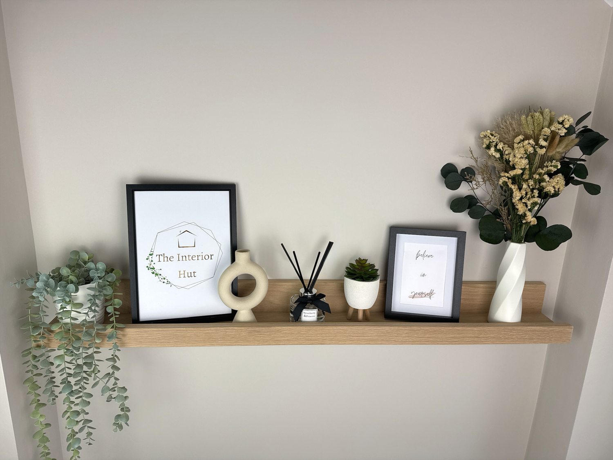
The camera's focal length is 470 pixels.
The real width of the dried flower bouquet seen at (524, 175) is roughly 12.7 inches.
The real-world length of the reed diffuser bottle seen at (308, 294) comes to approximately 7.0 inches.
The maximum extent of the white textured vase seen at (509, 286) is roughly 6.9 inches.
